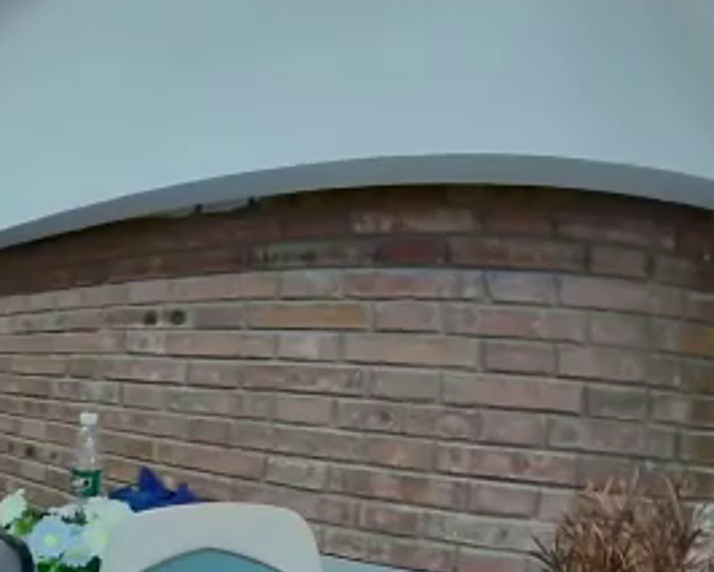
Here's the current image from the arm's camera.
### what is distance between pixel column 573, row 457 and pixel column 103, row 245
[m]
Just about 1.071 meters.

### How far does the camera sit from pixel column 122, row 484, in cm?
About 71.3 centimeters.

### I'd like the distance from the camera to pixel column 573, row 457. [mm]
Roughly 648 millimeters from the viewpoint.

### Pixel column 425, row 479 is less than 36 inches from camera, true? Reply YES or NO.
YES.

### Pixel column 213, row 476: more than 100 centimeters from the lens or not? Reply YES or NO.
NO.

